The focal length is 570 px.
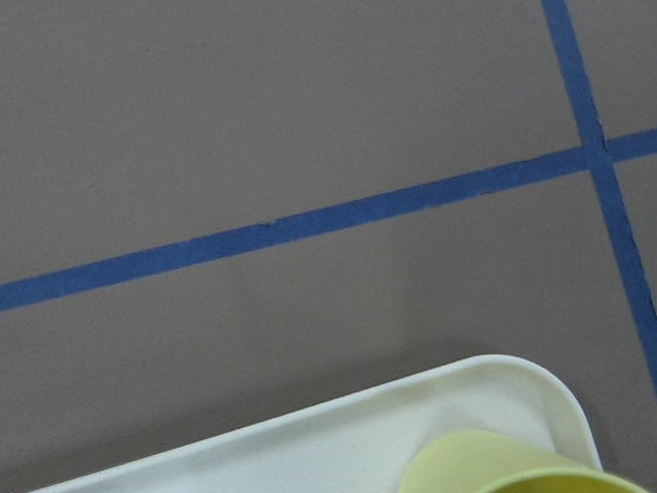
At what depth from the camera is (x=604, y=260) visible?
220mm

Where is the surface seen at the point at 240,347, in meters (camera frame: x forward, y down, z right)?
(0.216, 0.038, -0.033)

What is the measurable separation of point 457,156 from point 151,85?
0.123 meters

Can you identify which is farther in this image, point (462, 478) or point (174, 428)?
point (174, 428)

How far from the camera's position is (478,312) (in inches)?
8.57

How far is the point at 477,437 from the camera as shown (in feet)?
0.666

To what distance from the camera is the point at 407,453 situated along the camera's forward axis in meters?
0.211

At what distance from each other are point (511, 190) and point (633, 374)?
0.085 m

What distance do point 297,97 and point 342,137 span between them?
0.95 inches

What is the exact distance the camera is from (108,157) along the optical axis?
0.222m

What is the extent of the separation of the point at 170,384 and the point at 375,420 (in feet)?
0.253

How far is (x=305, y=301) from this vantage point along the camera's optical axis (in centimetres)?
21.8

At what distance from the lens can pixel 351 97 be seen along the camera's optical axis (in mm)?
224

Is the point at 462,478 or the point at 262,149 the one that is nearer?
the point at 462,478

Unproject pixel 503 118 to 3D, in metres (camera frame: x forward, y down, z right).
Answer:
(0.224, -0.051, 0.070)

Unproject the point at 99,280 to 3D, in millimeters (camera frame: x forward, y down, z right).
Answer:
(218, 13, -86)

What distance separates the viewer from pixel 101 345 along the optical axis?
0.216 metres

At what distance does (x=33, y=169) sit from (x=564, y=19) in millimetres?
218

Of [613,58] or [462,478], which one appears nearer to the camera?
[462,478]

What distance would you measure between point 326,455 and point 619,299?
127 millimetres

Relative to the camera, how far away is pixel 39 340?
0.216 m
